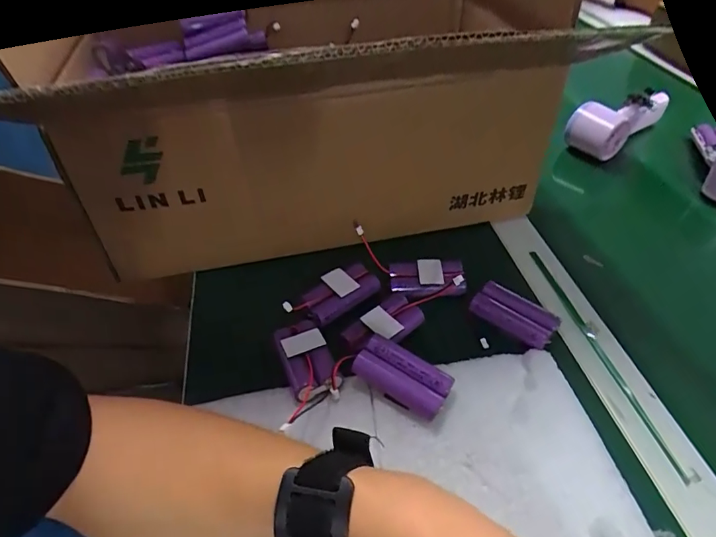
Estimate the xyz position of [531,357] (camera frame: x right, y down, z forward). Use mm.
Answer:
(132, 68, 358)

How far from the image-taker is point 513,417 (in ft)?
1.048

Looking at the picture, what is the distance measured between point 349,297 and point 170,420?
0.569 feet

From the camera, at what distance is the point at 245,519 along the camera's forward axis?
0.757 feet

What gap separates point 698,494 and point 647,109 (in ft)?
1.645

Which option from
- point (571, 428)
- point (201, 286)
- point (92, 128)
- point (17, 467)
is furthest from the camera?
point (201, 286)

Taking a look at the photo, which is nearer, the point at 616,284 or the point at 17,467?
the point at 17,467

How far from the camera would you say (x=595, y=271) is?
2.132 ft

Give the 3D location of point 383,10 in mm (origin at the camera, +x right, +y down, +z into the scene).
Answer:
(31, -318, 582)

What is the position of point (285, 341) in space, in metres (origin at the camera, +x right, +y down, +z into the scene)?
(-0.055, 0.055, 0.356)

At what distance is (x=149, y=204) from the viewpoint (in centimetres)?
37.1

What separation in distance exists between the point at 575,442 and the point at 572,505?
4.0cm

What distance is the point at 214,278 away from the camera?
451mm

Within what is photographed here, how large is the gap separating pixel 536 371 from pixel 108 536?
28.8cm

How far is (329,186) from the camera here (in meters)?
0.484

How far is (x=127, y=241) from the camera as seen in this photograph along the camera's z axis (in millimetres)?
390

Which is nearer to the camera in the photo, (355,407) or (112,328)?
(355,407)

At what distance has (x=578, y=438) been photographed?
308mm

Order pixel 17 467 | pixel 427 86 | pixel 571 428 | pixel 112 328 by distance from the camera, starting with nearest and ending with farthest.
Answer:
pixel 17 467, pixel 571 428, pixel 427 86, pixel 112 328

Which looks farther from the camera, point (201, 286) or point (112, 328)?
point (112, 328)

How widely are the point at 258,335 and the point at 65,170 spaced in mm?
270

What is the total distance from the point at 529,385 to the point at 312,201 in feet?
0.912

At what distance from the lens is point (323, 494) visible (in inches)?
8.37
